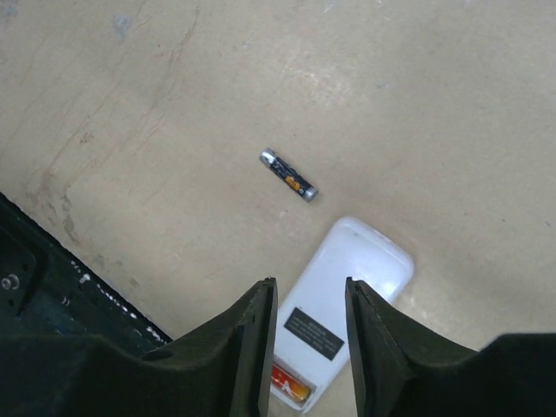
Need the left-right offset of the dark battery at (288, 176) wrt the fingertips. Left 0.6 inches.
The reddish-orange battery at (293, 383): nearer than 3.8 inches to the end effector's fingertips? No.
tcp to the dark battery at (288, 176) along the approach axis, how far ~3.6 inches.
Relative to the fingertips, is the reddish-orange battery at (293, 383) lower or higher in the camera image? Lower.
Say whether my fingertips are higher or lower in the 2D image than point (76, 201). Lower.
